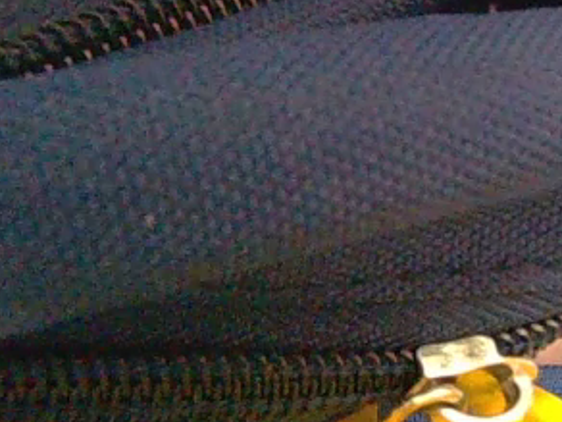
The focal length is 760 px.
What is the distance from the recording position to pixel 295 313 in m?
0.066

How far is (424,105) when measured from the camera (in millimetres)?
55

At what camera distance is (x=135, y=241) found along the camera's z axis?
0.053 metres

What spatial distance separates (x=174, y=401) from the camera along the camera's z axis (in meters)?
0.067

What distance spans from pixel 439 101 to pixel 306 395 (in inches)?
1.17

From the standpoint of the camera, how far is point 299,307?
66 mm

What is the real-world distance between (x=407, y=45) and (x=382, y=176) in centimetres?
1.1

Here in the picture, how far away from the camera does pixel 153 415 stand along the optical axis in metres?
0.067

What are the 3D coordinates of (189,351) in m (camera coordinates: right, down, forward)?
(-0.007, 0.012, 0.067)

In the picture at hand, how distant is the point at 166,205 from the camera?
5.2cm

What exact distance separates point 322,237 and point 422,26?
1.8cm

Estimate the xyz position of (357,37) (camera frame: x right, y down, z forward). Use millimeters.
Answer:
(6, -13, 57)

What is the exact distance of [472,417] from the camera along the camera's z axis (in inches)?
2.98

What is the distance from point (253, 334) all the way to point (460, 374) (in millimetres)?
20

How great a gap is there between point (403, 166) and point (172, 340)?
0.083 feet

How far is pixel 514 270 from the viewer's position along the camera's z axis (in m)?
0.066

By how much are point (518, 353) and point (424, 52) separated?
0.033 m

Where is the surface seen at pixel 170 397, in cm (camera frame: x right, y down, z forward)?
(-0.9, 1.5, 6.6)
